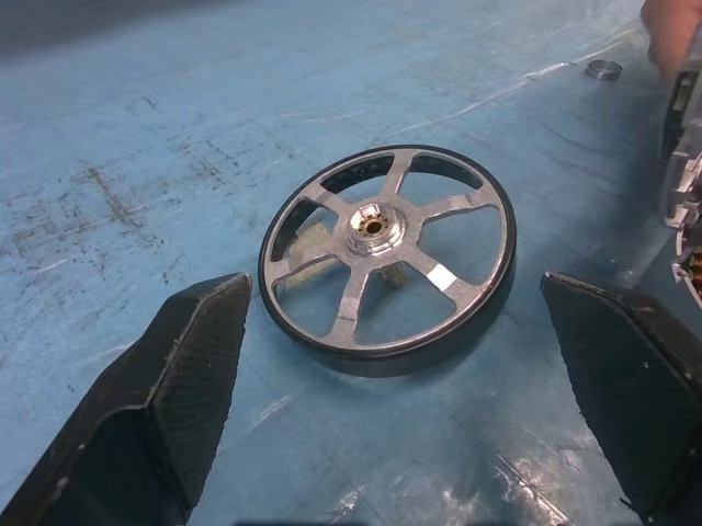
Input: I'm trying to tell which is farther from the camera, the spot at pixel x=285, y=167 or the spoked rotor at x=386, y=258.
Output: The spot at pixel x=285, y=167
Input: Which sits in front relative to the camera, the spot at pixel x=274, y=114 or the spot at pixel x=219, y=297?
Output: The spot at pixel x=219, y=297
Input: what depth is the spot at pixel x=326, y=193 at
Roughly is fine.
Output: 6 in
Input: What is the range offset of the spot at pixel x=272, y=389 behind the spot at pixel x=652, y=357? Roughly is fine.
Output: 3 in
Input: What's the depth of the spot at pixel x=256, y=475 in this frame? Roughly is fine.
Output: 5 in
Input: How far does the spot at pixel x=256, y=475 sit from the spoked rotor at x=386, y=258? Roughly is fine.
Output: 3 in
